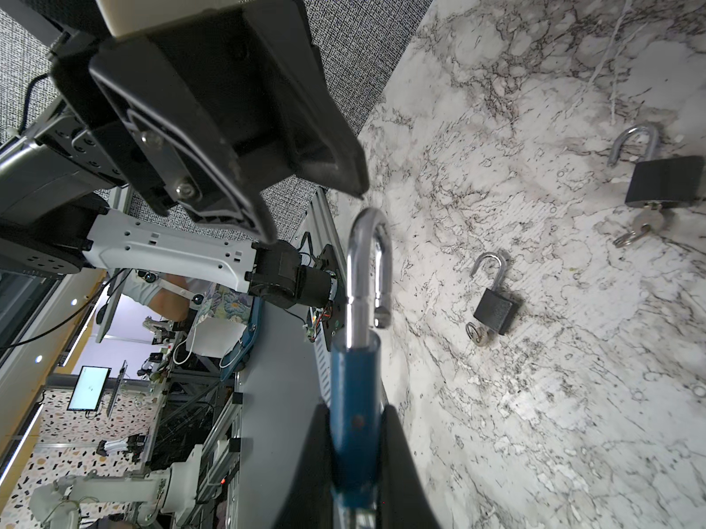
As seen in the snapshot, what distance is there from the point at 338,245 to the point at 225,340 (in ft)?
1.752

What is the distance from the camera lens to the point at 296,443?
0.504 metres

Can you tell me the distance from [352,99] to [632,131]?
1.806 feet

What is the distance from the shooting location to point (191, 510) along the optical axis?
823 mm

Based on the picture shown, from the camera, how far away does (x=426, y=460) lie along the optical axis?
288 mm

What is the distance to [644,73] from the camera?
8.32 inches

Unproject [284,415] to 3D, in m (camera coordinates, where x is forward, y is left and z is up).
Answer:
(0.566, 0.126, -0.263)

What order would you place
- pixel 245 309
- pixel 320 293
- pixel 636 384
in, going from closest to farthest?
pixel 636 384 → pixel 320 293 → pixel 245 309

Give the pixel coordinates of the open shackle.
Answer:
(367, 256)

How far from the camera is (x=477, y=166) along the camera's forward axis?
12.92 inches

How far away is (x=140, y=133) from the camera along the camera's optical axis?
109 mm

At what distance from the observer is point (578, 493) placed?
18.8 cm

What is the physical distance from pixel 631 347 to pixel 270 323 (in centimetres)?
72.7

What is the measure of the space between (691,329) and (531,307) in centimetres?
8.9

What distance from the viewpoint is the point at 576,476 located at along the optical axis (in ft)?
0.625

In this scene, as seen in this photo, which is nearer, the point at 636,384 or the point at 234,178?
the point at 234,178

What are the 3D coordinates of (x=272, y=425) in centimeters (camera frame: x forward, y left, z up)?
(60.2, 15.9, -29.8)

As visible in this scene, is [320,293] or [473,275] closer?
[473,275]
